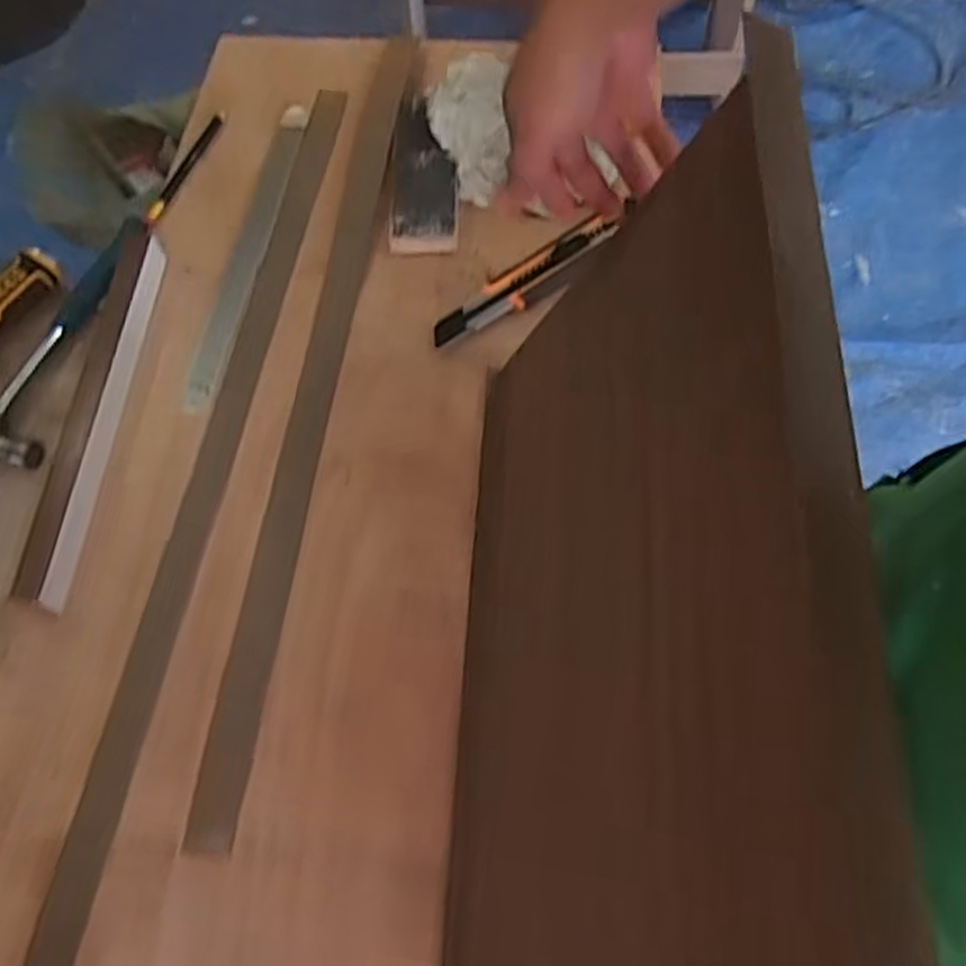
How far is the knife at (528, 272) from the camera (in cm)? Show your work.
Opposite edges: (432, 345), (623, 218)
True span across the view ≈ 19.0 cm
Apparent span = √((623 - 432)² + (345 - 218)²) = 229 px
Focal length ≈ 850 px
Depth = focal length · true span / apparent span = 850 · 19.0 / 229 = 70.5 cm
